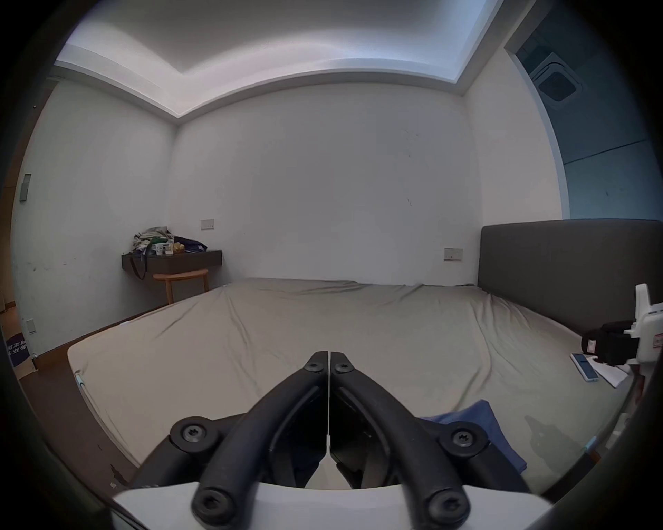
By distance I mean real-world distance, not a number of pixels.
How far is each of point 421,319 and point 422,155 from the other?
1299 millimetres

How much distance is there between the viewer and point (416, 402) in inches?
13.02

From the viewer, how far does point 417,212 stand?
54.95 inches

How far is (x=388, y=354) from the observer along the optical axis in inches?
21.17

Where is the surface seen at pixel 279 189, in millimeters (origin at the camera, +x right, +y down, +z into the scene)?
(-431, -636, 1511)

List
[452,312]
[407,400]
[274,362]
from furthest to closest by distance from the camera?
[452,312]
[274,362]
[407,400]

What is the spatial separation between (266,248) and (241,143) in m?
1.071

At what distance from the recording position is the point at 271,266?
5.248 ft

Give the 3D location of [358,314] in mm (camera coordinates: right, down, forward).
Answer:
(122, 219, 875)

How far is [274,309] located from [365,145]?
1.391 metres

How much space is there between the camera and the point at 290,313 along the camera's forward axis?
0.870m

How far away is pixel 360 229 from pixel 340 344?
1.037 m

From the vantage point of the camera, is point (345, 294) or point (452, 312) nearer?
point (452, 312)

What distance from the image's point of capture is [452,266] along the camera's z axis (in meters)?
1.403

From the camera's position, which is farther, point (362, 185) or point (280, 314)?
point (362, 185)

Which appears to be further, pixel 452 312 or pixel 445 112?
pixel 445 112

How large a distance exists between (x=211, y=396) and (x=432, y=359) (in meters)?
0.585

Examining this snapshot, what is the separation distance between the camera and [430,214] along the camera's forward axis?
4.532ft

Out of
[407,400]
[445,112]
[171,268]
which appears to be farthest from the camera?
[445,112]

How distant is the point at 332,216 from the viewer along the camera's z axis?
4.873 feet

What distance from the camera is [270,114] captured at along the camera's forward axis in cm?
143.5

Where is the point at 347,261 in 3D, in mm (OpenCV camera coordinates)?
(124, -37, 1512)

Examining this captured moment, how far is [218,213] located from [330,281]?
1220 mm
